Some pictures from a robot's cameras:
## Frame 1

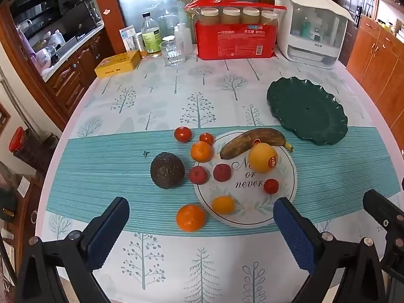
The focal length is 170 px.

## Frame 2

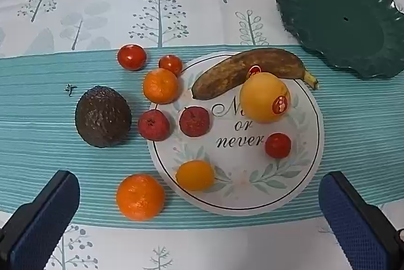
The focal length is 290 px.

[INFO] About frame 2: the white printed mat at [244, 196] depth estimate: 10.9 inches.
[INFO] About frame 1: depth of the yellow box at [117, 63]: 21.7 inches.
